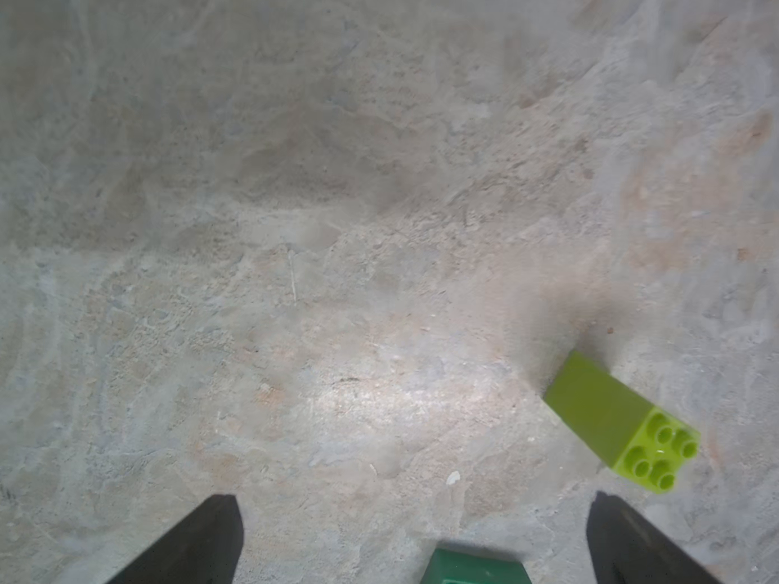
Right or left: which way to slide the gripper toward the green brick @ x=635, y=436? right
How far in the gripper's pointing direction does the green brick @ x=635, y=436 lie beyond the fingertips (inches)? Number only. 2.0
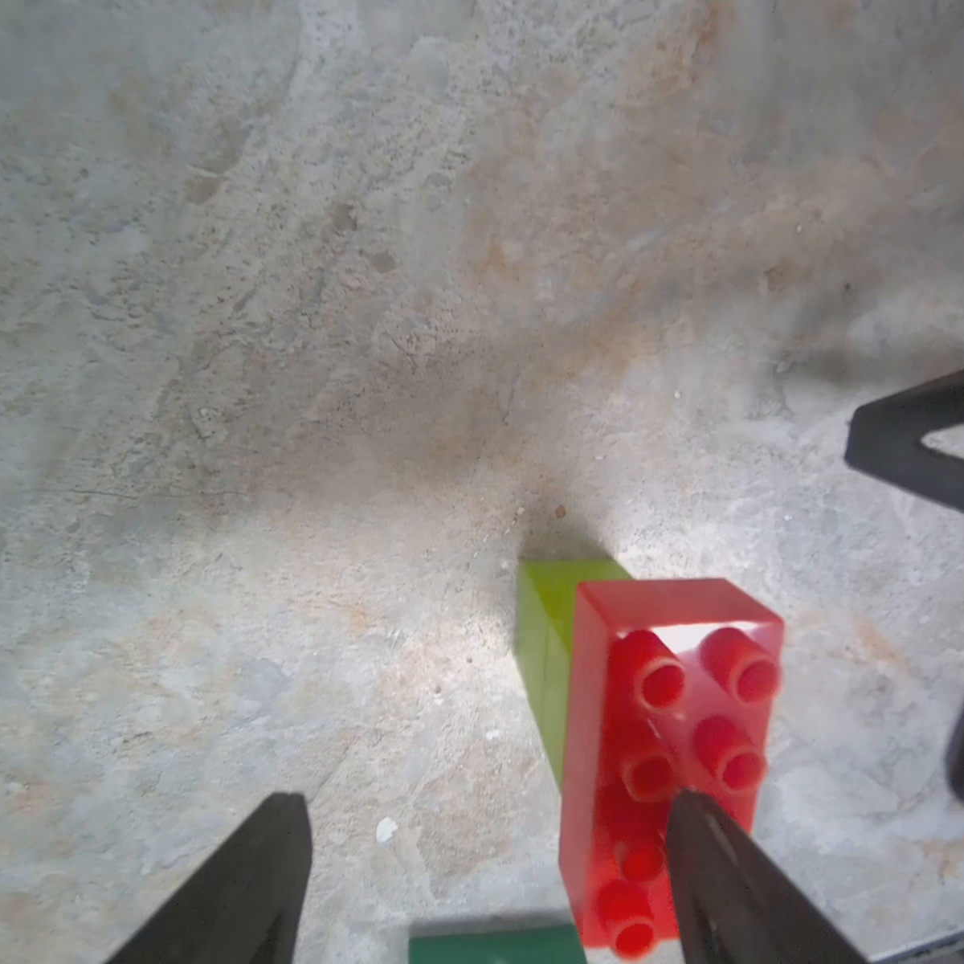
Right or left: which way to slide the gripper toward the red lego brick @ x=676, y=644? right
How far in the gripper's pointing direction does the lime-green brick @ x=547, y=580 lie beyond the fingertips (inches)? Number only. 2.5
